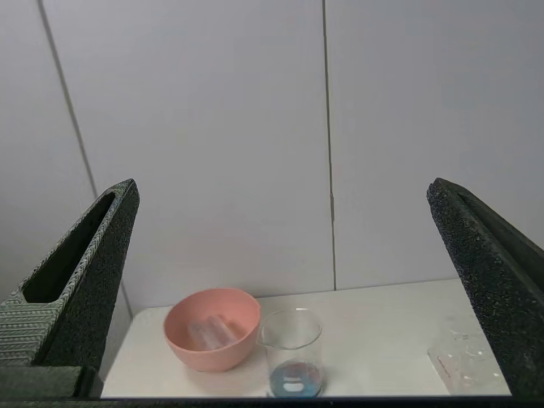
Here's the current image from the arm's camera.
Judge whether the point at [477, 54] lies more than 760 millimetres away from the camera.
No.
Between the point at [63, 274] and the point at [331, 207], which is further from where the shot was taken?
The point at [331, 207].
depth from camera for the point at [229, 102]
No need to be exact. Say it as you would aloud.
Five hundred sixty-one millimetres.
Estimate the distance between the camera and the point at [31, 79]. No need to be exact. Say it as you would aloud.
Five hundred thirty-three millimetres.
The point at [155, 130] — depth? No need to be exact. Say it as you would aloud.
Five hundred seventy-two millimetres.
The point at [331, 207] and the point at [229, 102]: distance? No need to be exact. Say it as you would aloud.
Two hundred forty-five millimetres.
